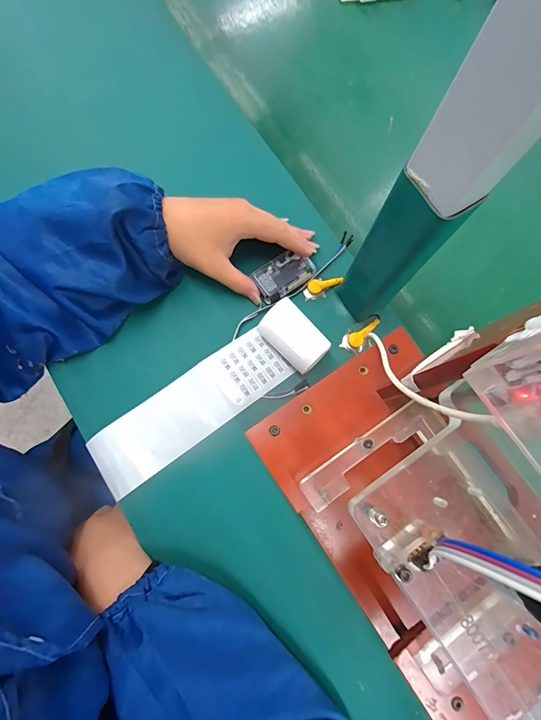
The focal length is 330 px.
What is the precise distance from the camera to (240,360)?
34.7cm

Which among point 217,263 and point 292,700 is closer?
point 292,700

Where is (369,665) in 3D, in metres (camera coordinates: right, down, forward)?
(0.091, 0.281, 0.292)

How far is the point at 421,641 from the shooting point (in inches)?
8.24

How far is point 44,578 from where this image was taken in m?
0.228

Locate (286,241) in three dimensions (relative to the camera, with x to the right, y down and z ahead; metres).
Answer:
(0.016, -0.119, 0.340)

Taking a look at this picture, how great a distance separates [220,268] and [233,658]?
32.5 cm

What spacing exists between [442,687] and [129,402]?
32.2cm

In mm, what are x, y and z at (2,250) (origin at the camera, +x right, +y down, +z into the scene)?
(-227, -93, 287)

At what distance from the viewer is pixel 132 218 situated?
0.948 feet

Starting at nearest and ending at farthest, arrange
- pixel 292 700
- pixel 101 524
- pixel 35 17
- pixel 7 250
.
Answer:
pixel 292 700, pixel 7 250, pixel 101 524, pixel 35 17

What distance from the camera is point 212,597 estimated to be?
263 mm

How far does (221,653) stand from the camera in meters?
0.233

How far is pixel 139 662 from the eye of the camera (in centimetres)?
21.9

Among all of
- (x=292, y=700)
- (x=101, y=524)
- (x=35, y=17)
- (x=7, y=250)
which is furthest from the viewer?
(x=35, y=17)

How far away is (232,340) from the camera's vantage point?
1.154 feet

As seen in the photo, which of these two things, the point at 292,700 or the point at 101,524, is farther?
the point at 101,524

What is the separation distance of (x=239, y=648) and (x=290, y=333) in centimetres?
26.0

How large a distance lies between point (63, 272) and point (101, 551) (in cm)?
24.9

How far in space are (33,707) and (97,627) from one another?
0.061 meters

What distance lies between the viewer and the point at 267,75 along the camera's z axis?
46.7 cm

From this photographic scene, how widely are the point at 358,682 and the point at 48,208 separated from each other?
49.3 centimetres
